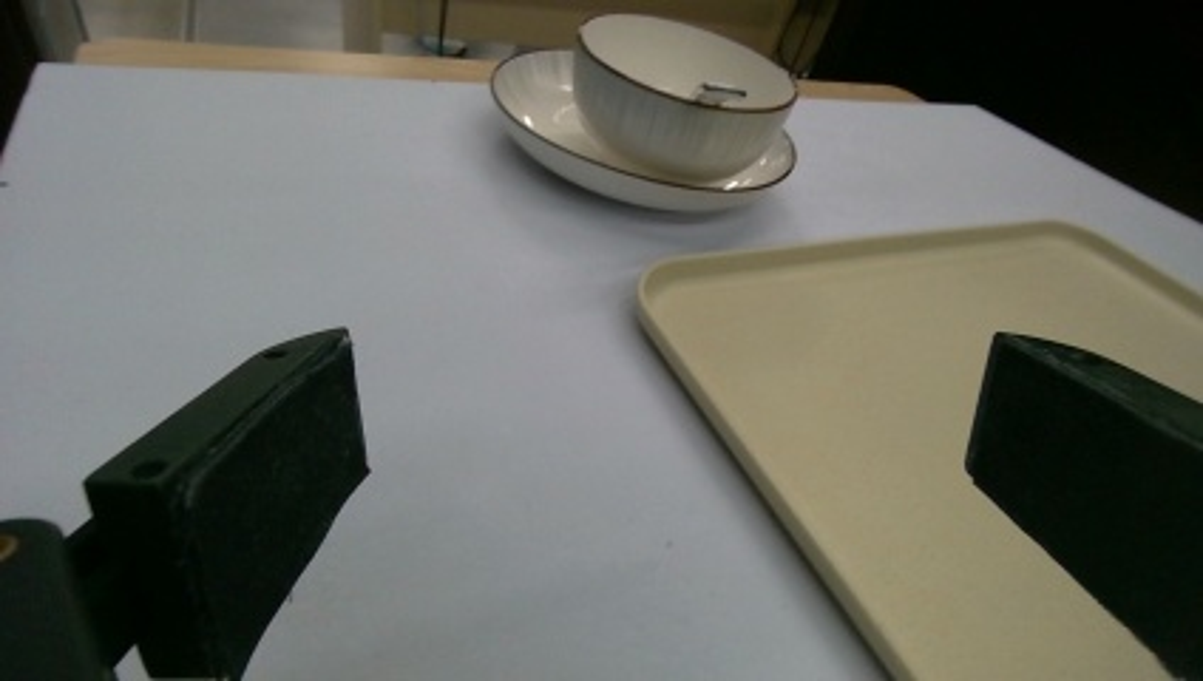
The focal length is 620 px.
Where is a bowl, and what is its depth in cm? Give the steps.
Location: (719, 120)
Edge pixels: (573, 64), (778, 133)
Size in pixels = sqrt((778 - 573)^2 + (133 - 64)^2) = 216 px
True size ≈ 10.3 cm
Distance from the camera = focal length * true size / size in pixels = 620 * 10.3 / 216 = 29.6 cm
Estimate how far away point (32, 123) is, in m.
0.275
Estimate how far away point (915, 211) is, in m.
0.418
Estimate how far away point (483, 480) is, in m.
0.188
